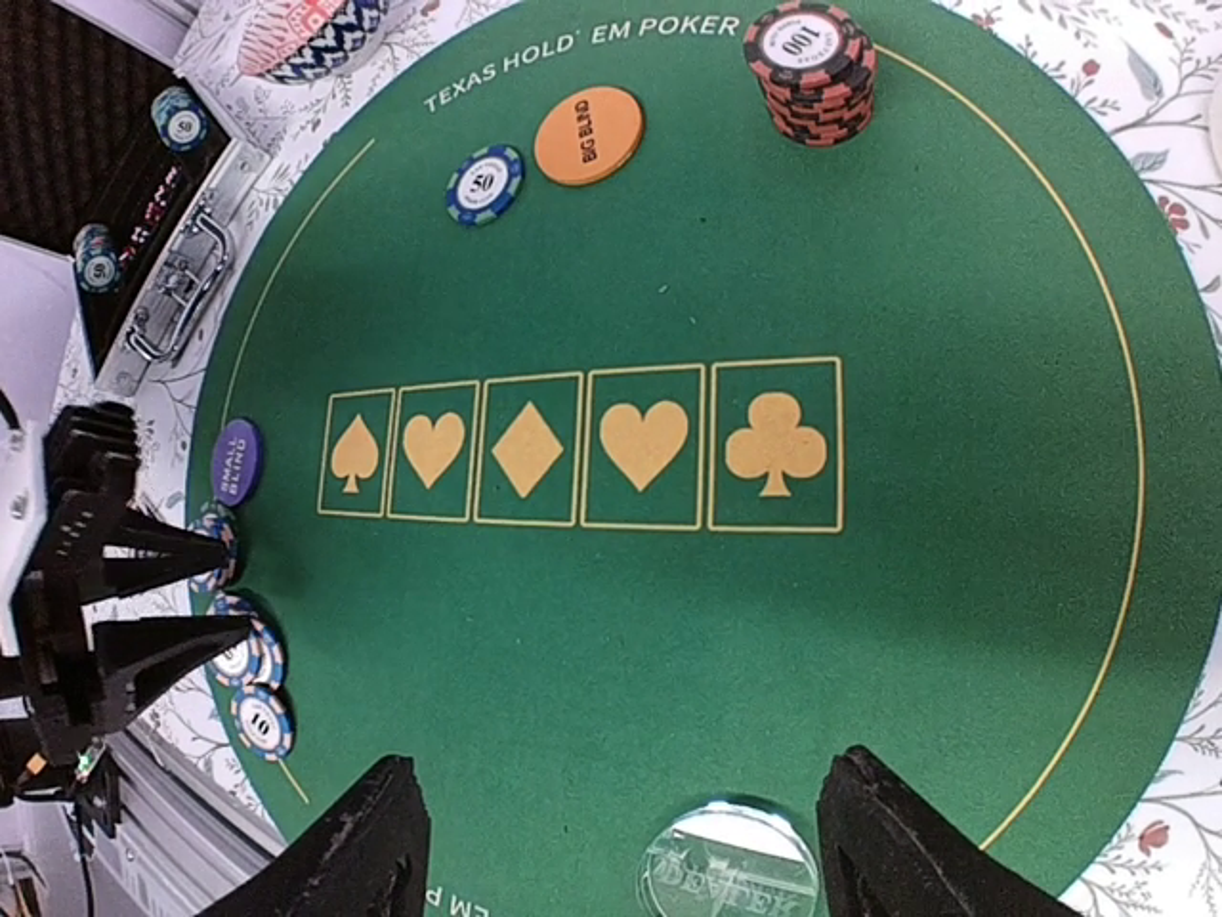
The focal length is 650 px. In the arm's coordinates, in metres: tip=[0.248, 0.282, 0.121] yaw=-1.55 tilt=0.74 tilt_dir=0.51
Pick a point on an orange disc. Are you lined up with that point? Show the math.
Orange disc: at (589, 134)
Going straight down, the gripper lands at: (762, 683)
Error right in the picture ≈ -0.054 m
Error up in the picture ≈ 0.211 m
Picture right, in the arm's axes = (cos(yaw), sin(yaw)) = (cos(-1.55), sin(-1.55)) = (0.021, -1.000)
Picture up, in the arm's axes = (-sin(yaw), cos(yaw)) = (1.000, 0.021)
Move = error right * picture right + error up * picture up = -0.054 * (0.021, -1.000) + 0.211 * (1.000, 0.021) = (0.210, 0.058) m
New position = tip + move = (0.248, 0.282) + (0.210, 0.058) = (0.458, 0.340) m
Length of the move = sqrt(0.210^2 + 0.058^2) = 0.218 m
Lined up (within 0.02 m)? 0.218 >= 0.02, so no
